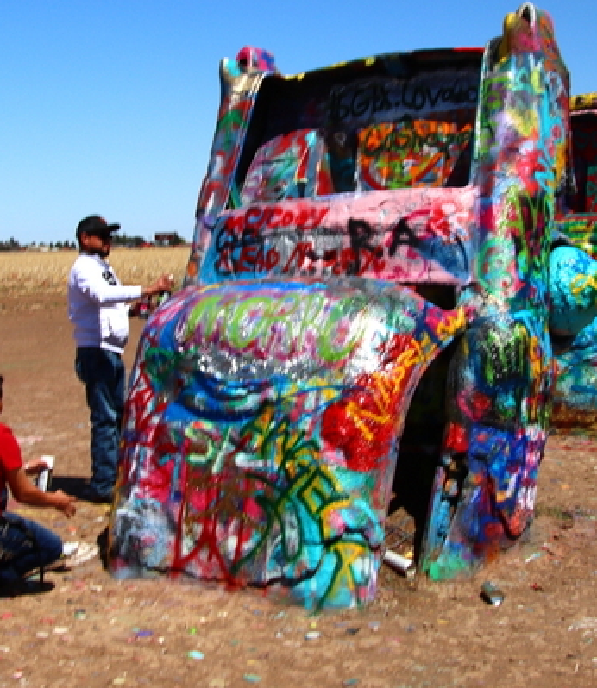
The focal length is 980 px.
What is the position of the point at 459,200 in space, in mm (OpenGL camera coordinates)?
(805, 714, -4842)

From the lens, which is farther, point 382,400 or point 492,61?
point 492,61

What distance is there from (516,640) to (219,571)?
51.1 inches

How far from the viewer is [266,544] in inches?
167

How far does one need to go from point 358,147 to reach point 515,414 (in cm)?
197

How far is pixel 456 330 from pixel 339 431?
2.78ft

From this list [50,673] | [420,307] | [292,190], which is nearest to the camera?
[50,673]

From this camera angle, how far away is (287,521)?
13.8 ft

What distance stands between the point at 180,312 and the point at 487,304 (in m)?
1.49

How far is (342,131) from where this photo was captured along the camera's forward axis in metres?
5.85

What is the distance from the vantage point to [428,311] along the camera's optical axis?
455 cm

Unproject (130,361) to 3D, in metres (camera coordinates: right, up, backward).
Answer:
(-2.39, -0.24, -13.93)

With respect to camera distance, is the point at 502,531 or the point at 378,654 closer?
the point at 378,654

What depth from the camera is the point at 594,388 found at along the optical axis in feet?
25.7

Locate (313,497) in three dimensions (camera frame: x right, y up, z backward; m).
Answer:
(0.06, -0.65, -4.17)

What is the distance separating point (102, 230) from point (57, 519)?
175 cm

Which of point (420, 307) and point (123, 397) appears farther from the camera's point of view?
point (123, 397)

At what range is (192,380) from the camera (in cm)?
454

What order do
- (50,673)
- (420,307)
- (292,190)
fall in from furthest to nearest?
1. (292,190)
2. (420,307)
3. (50,673)

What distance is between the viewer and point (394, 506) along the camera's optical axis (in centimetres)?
521

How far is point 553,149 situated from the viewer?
519 cm

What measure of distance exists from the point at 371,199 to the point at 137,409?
5.24ft

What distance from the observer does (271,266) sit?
17.3ft
